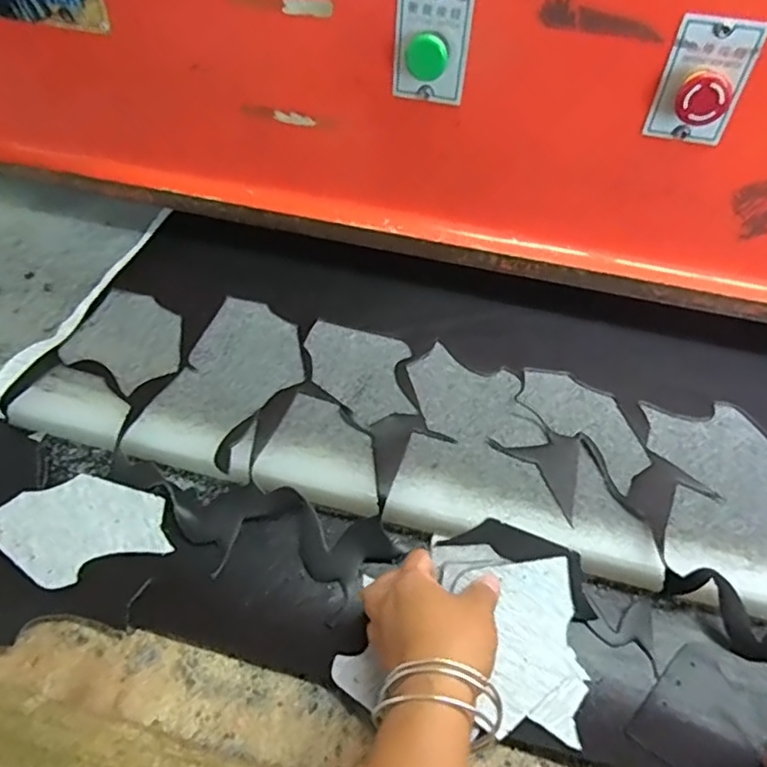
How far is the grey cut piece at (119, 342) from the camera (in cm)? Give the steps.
Edge pixels: (91, 314), (175, 371)
Actual span ≈ 9.8 cm
Span in pixels = √((175 - 91)² + (371 - 314)²) = 102 px
Focal length ≈ 610 px
Distance = focal length · actual span / span in pixels = 610 · 9.8 / 102 = 58.6 cm
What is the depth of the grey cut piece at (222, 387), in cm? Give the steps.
Edge pixels: (265, 305), (147, 460)
Actual span ≈ 18.2 cm
Span in pixels = √((265 - 147)² + (460 - 305)²) = 195 px
Distance = focal length · actual span / span in pixels = 610 · 18.2 / 195 = 56.9 cm
